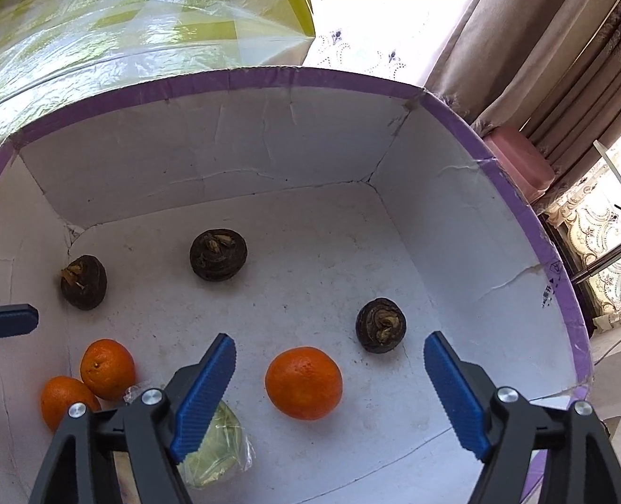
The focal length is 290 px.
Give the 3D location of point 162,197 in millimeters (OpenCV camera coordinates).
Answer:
(-117, -44, 205)

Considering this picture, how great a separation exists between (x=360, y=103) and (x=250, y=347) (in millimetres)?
186

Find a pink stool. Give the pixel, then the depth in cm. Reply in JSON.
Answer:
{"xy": [519, 162], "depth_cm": 73.7}

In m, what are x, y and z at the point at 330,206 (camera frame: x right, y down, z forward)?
(0.018, -0.040, 0.254)

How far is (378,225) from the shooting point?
0.832ft

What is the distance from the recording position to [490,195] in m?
0.166

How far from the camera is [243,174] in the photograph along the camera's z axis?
221 millimetres

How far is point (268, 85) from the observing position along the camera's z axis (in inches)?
6.24

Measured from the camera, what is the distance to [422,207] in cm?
22.4

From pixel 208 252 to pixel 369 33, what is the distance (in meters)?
0.939

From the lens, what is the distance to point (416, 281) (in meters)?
0.233

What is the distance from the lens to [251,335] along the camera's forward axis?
0.186 m

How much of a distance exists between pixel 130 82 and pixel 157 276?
0.443 ft

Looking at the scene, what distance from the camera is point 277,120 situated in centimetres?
18.5

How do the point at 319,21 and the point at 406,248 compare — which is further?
the point at 319,21

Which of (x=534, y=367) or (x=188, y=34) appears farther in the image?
(x=188, y=34)

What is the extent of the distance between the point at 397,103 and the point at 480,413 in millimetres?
206

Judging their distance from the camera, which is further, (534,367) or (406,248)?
(406,248)
